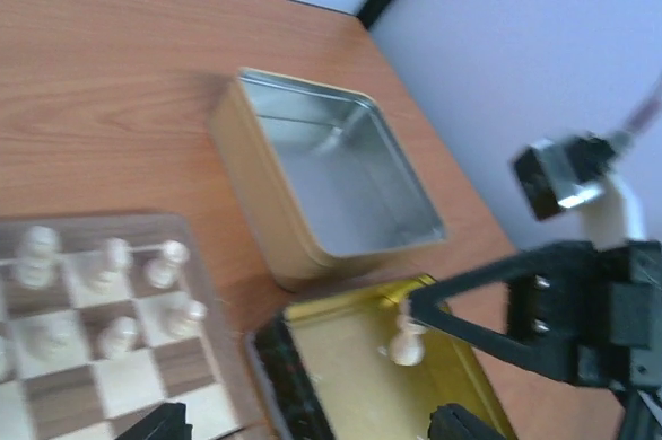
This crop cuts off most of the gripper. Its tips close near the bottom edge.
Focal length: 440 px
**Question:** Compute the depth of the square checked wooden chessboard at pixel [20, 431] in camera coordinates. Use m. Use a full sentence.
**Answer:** The camera sees the square checked wooden chessboard at a depth of 0.189 meters.

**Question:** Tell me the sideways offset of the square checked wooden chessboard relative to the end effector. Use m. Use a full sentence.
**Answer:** To be in line with the square checked wooden chessboard, the fingertips should slide 0.125 meters left.

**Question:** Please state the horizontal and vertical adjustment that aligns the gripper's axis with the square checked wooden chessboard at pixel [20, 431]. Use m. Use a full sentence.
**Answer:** Aligning the claw with the square checked wooden chessboard at pixel [20, 431] in the gripper frame takes 0.125 meters left and 0.071 meters down.

